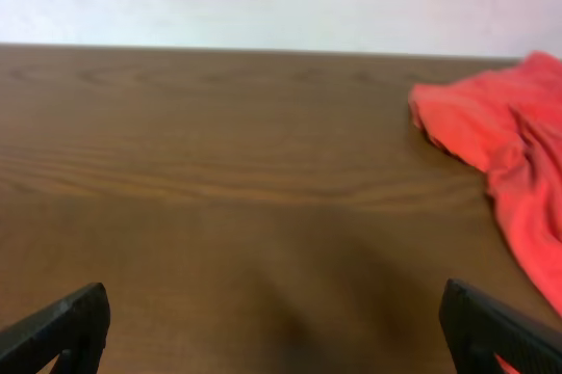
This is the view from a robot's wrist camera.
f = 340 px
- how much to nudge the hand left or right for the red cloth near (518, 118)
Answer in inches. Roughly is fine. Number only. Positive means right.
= +12
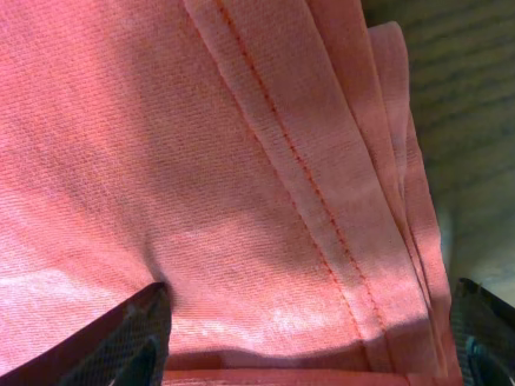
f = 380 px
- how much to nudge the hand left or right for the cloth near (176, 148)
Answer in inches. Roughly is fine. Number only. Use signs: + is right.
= -1
